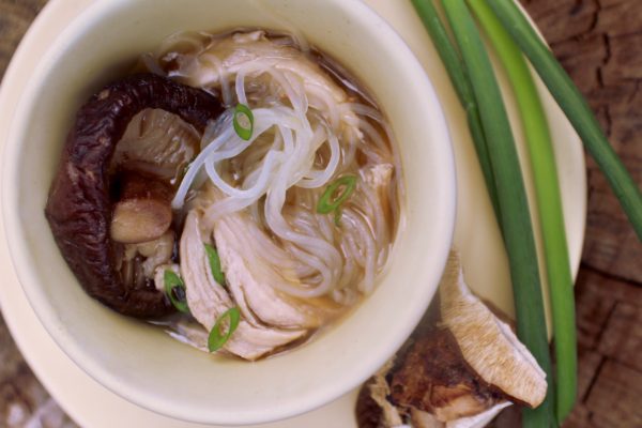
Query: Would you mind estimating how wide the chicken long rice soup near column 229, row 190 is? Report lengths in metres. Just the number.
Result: 0.089
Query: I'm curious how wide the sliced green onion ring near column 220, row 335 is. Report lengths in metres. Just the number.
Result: 0.005
